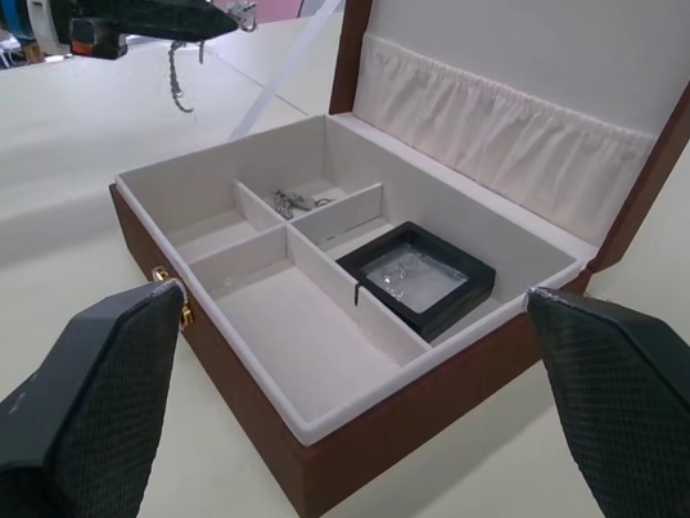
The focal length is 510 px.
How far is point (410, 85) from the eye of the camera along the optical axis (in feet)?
1.099

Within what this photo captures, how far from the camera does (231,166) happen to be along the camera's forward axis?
13.61 inches

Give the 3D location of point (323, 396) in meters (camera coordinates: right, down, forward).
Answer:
(-0.011, 0.066, 0.241)

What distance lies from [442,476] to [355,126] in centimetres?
24.7

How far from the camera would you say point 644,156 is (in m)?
0.236

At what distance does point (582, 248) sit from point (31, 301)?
316mm

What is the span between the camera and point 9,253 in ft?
1.080

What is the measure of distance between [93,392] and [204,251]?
0.275 m

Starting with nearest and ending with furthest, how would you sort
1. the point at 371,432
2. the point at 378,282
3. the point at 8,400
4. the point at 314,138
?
the point at 8,400 → the point at 371,432 → the point at 378,282 → the point at 314,138

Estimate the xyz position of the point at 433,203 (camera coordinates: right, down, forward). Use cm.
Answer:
(5.4, -3.4, 31.2)

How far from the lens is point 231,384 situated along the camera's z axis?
22.0 centimetres

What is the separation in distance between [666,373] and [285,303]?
23.5 cm

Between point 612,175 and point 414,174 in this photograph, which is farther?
point 414,174

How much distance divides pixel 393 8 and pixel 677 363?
322mm

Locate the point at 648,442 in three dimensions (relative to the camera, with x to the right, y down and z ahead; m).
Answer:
(0.041, 0.025, 0.070)

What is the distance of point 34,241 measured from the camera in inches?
13.39

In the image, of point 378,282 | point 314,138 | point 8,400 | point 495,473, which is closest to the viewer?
point 8,400

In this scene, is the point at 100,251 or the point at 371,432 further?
the point at 100,251

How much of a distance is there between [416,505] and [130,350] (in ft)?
0.570

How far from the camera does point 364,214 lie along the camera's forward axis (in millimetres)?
345

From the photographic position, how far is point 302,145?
1.223 feet

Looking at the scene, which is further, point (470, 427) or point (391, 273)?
point (391, 273)

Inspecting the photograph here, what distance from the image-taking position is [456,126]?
0.314 m
